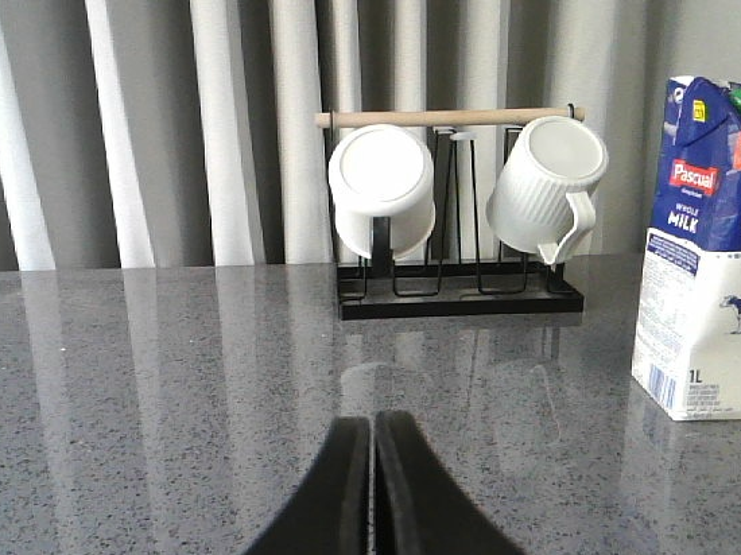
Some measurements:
* **gripper opening for the cup at (540, 212) (inches):** 3.3
* **the cup at (540, 212) distance from lens (inches):** 21.5
